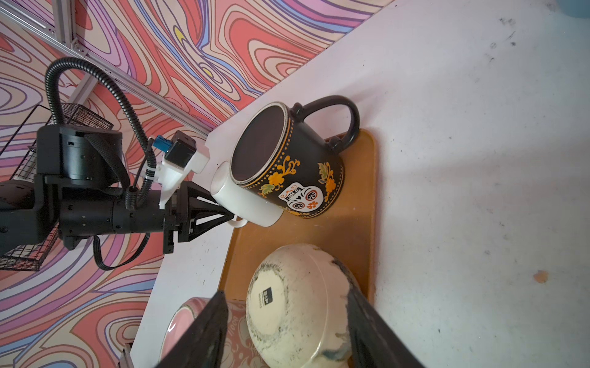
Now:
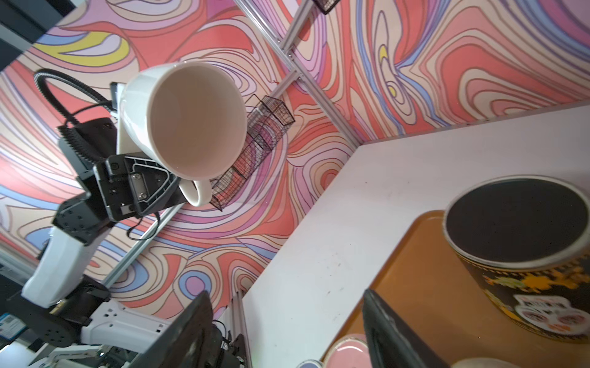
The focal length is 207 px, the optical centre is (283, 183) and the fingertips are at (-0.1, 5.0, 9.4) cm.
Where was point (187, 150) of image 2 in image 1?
out of view
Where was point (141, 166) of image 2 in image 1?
out of view
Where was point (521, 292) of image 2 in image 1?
[277, 192]
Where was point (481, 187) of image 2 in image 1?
[248, 127]
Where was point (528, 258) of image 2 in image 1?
[264, 163]
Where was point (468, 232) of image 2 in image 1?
[242, 165]
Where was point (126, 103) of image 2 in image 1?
out of view
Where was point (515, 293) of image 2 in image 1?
[277, 194]
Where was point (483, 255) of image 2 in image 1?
[247, 177]
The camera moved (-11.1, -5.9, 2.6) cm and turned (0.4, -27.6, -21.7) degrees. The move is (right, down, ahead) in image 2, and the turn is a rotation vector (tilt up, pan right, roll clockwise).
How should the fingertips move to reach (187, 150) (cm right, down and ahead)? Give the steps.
In image 1: out of view, so can't triangulate
Depth ≈ 18.0 cm
Right of the camera ≈ -8.3 cm
Down from the camera ≈ -2.7 cm
From the fingertips = (right, down, depth) - fingertips = (-8.3, -2.7, 18.0) - (-0.1, 5.0, 9.4) = (-8.2, -7.7, 8.6) cm
If I closed now, would that point be between the fingertips? no
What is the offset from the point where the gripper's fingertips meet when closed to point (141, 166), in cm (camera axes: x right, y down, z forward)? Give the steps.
In image 1: out of view, so can't triangulate
Depth ≈ 23.0 cm
Right of the camera ≈ -15.7 cm
Down from the camera ≈ -1.7 cm
From the fingertips = (right, down, depth) - fingertips = (-15.7, -1.7, 23.0) - (-0.1, 5.0, 9.4) = (-15.6, -6.7, 13.6) cm
If I closed now, would that point be between the fingertips? no
